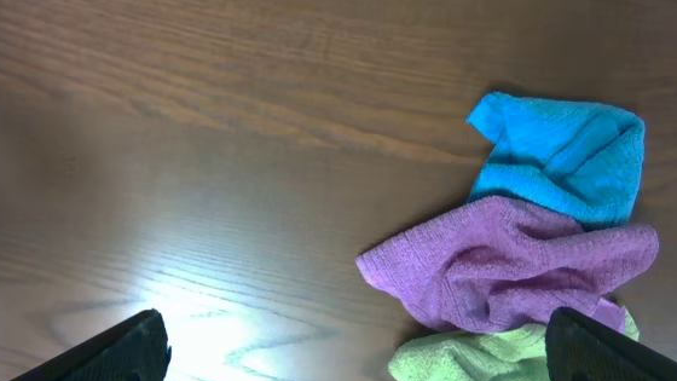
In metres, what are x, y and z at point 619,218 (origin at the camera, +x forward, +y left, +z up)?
(0.339, -0.251, -0.025)

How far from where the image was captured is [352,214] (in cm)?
39.0

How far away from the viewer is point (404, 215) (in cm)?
38.9

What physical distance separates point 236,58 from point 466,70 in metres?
0.227

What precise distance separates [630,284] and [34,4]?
0.657 metres

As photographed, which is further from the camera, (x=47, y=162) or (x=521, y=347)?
(x=47, y=162)

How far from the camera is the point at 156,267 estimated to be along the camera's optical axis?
1.295 ft

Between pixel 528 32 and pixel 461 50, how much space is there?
70 mm

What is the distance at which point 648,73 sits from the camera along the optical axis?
38.2 centimetres

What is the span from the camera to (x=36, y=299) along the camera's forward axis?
15.64 inches

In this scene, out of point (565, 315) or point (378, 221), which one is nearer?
point (565, 315)

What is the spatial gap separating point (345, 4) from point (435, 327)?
327 millimetres

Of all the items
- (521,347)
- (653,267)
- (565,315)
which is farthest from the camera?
(653,267)

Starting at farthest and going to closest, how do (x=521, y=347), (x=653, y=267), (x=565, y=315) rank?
(x=653, y=267), (x=521, y=347), (x=565, y=315)

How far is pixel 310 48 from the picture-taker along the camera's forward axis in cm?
38.7

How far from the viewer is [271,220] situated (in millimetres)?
392

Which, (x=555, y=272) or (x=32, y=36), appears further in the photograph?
(x=32, y=36)

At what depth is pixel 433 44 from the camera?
1.263ft

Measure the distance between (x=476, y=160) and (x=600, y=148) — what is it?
0.368 ft

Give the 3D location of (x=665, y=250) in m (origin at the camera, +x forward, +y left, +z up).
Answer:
(0.386, -0.334, -0.062)

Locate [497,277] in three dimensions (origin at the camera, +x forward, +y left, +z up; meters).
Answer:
(0.341, -0.141, -0.077)

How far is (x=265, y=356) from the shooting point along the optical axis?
0.395 m

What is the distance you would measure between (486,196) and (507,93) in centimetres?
11.1
